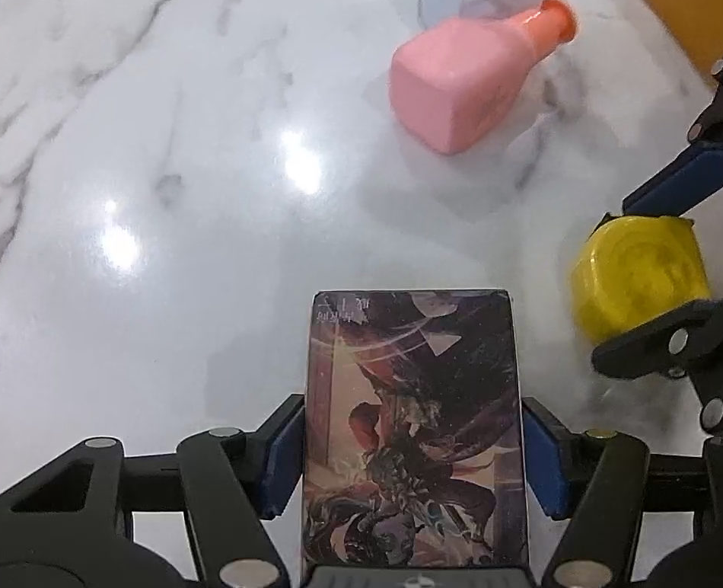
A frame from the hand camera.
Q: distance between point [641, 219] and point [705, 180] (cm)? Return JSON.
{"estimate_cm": 2.7}
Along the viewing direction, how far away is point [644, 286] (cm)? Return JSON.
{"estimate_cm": 16.9}
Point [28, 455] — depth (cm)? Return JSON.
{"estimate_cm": 18.2}
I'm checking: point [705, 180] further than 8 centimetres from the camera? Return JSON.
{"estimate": true}
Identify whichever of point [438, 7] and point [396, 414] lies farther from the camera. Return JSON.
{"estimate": "point [438, 7]"}
